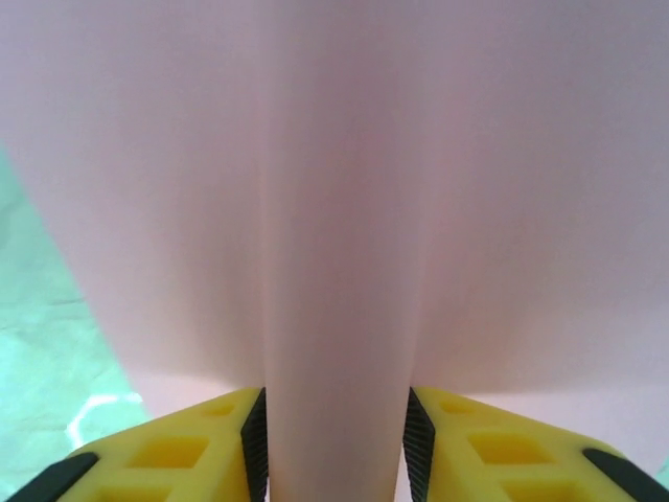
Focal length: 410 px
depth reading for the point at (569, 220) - 7.7 centimetres
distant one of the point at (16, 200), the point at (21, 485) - The point at (21, 485)
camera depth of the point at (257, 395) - 8.4 centimetres
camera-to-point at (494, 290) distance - 8.5 centimetres
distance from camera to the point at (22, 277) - 9.2 centimetres
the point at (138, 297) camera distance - 9.2 centimetres
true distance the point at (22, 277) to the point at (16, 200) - 1.9 centimetres
